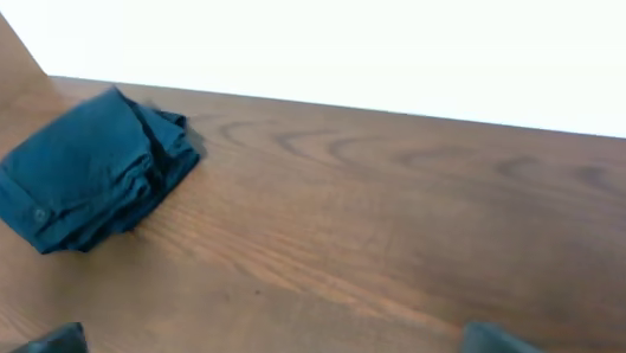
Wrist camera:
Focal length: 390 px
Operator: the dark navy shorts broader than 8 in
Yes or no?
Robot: yes
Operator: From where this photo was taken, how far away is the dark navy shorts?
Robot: 22.3 in
